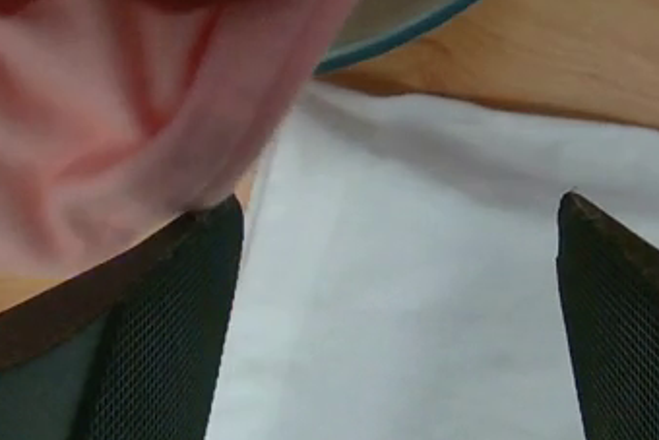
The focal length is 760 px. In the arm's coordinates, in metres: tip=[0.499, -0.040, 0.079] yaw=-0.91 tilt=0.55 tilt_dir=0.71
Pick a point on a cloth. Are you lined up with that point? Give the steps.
Cloth: at (396, 429)
Spot straight below the gripper: (406, 123)
Gap right in the image ≈ -0.003 m
Gap up in the image ≈ -0.107 m
Image right, in the arm's axes = (cos(yaw), sin(yaw)) = (cos(-0.91), sin(-0.91)) = (0.614, -0.790)
Image up, in the arm's axes = (-sin(yaw), cos(yaw)) = (0.790, 0.614)
Move = gap right * image right + gap up * image up = -0.003 * (0.614, -0.790) + (-0.107) * (0.790, 0.614) = (-0.086, -0.063) m
Target = tip + move = (0.499, -0.040) + (-0.086, -0.063) = (0.413, -0.103) m
Length of the move = sqrt((-0.086)^2 + (-0.063)^2) = 0.107 m
Lined up (within 0.02 m)? 0.107 >= 0.02, so no
